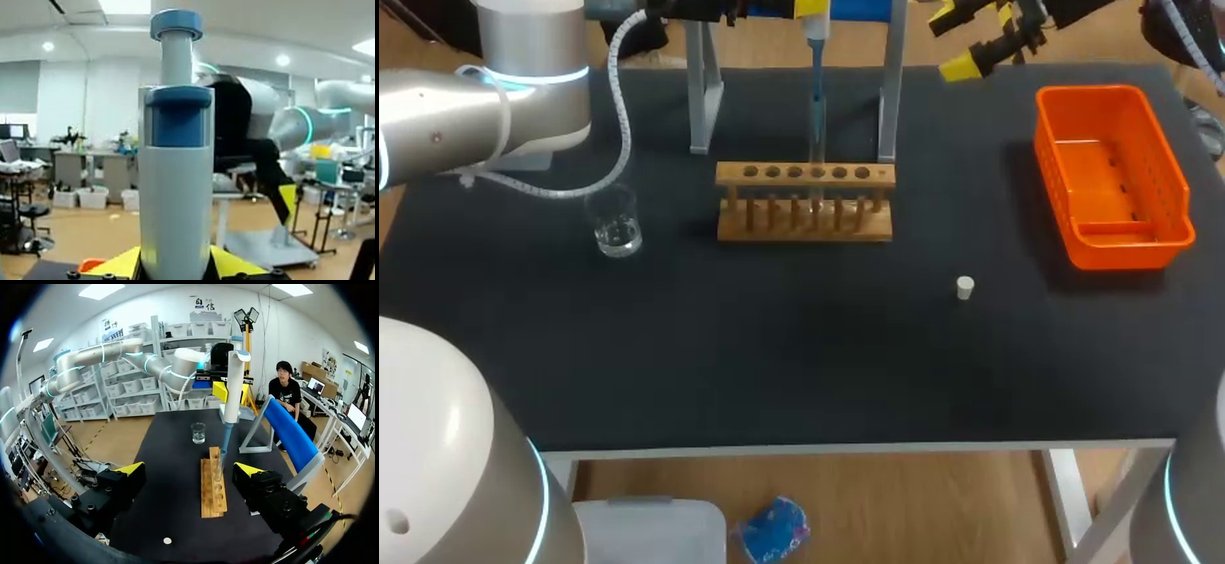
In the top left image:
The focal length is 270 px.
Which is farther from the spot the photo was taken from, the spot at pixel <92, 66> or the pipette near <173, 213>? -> spot at pixel <92, 66>
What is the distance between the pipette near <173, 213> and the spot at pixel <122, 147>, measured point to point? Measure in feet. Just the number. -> 14
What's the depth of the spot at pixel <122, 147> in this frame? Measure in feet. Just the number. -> 14
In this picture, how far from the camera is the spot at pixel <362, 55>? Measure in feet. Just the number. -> 13
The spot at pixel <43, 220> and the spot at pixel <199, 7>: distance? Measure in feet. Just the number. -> 10
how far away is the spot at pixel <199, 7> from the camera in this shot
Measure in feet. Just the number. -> 10
